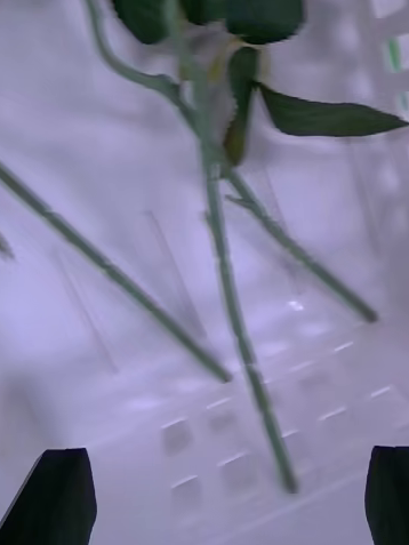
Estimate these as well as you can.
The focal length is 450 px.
The range offset of point x=319, y=255 beyond point x=275, y=480 is 4.1 cm.
Point x=90, y=216 lies at roughly 21.4 cm from the camera.
Point x=319, y=255 lies at a distance from point x=77, y=104 of about 14.1 cm.
Comparing point x=184, y=114 with point x=248, y=305, the object at greater depth is point x=248, y=305.
